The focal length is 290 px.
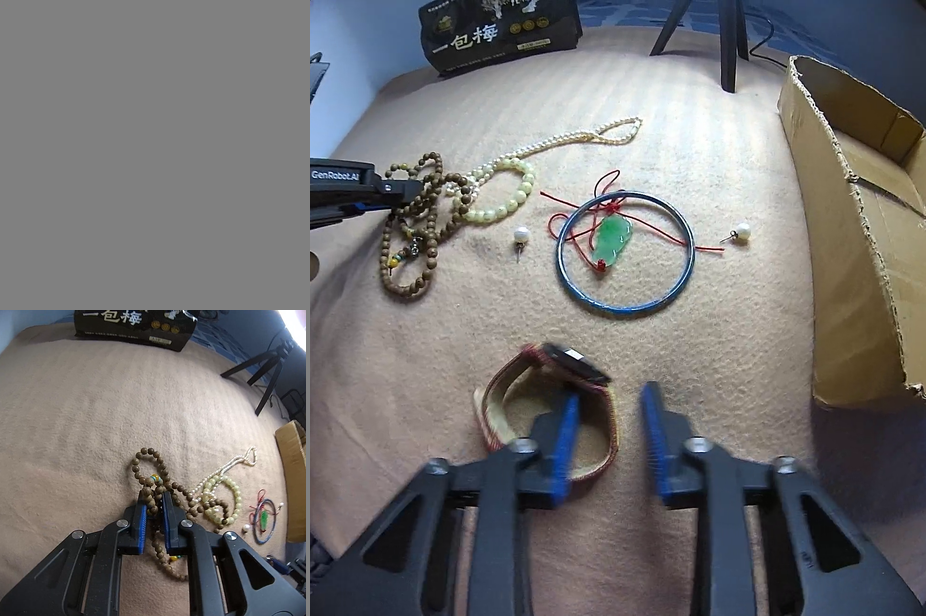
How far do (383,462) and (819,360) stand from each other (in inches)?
9.44

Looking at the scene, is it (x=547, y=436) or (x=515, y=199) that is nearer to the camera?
(x=547, y=436)

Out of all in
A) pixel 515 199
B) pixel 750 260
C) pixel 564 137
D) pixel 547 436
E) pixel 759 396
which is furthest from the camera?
pixel 564 137

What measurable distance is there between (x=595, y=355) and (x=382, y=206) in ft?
0.62

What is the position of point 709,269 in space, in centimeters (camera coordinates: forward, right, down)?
(13.8, 4.5, -1.9)

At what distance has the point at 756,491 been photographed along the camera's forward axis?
62 mm

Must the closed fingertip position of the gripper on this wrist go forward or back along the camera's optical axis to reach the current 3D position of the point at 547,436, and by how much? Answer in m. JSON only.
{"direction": "back", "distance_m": 0.046}

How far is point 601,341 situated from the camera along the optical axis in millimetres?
130

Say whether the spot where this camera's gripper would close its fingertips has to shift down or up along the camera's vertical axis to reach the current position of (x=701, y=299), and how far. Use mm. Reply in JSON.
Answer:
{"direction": "up", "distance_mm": 44}

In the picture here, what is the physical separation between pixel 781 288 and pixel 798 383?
0.05 m

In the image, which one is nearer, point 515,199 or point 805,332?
point 805,332

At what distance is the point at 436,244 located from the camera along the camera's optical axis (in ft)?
0.51

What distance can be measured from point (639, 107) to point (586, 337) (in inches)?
7.46

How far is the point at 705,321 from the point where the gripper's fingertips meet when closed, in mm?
53

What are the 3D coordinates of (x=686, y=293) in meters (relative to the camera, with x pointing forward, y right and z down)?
(0.134, 0.032, -0.007)

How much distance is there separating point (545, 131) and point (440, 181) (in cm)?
8.8

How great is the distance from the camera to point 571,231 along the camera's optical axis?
5.92 inches

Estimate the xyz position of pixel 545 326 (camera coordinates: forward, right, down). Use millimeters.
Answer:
(134, -34, 9)

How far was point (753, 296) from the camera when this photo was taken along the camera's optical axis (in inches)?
5.16

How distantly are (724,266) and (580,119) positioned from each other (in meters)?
0.16

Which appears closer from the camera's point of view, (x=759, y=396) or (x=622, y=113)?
(x=759, y=396)

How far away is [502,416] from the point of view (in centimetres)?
11.8

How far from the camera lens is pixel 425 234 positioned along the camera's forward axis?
6.25 inches

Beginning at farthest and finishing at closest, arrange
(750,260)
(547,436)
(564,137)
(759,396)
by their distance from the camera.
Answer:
(564,137), (750,260), (759,396), (547,436)

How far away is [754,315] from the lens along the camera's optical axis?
128 millimetres

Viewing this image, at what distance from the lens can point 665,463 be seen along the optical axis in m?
0.07

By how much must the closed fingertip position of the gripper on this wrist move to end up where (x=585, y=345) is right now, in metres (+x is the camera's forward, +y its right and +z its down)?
(0.001, -0.012, -0.023)
